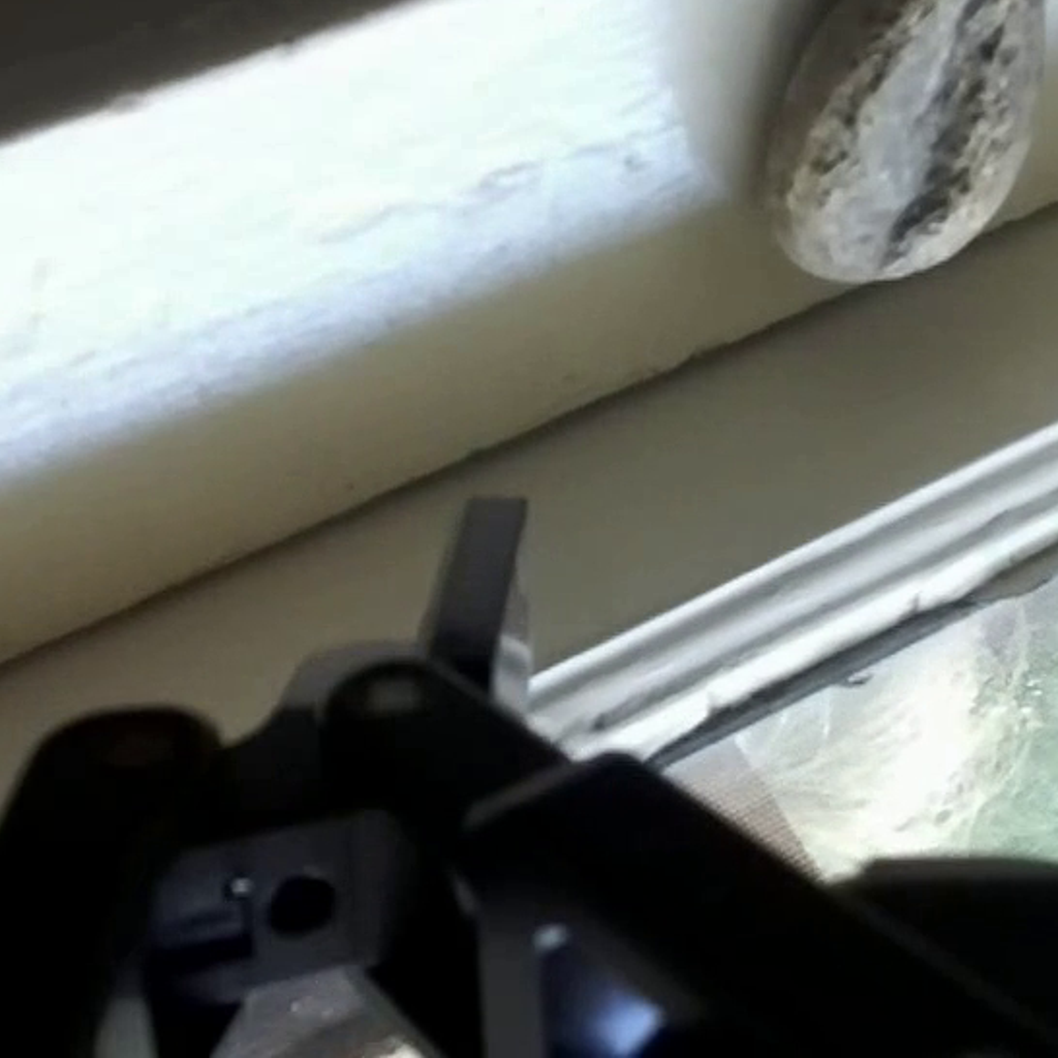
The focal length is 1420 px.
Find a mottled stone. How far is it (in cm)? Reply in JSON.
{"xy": [911, 103], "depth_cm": 20.3}
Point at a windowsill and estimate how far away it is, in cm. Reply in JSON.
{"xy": [45, 342], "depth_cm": 19.4}
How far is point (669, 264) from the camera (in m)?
0.235
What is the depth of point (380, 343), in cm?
21.9
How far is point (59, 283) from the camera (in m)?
0.189
